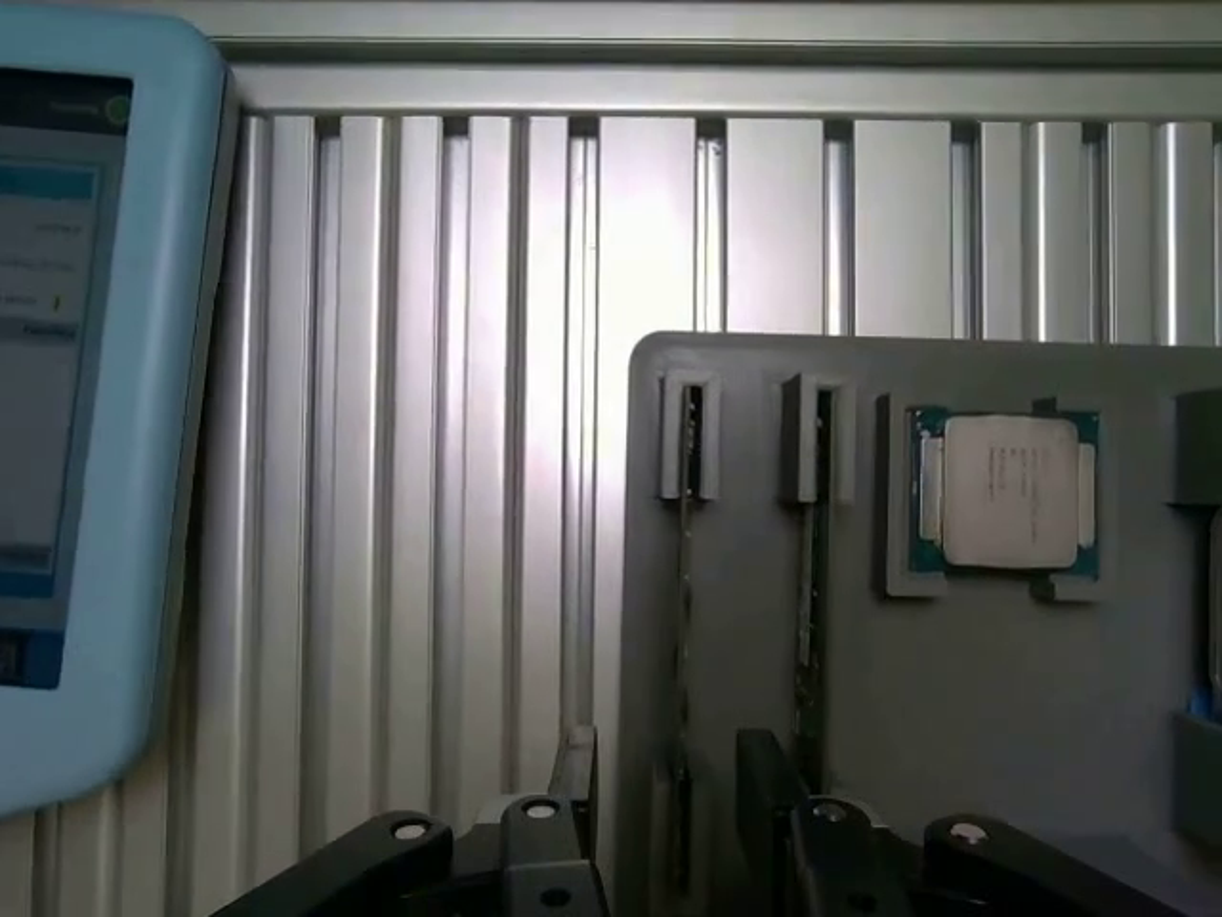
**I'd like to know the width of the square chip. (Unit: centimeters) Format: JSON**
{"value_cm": 5.1}

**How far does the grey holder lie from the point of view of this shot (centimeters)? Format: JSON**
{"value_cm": 21.8}

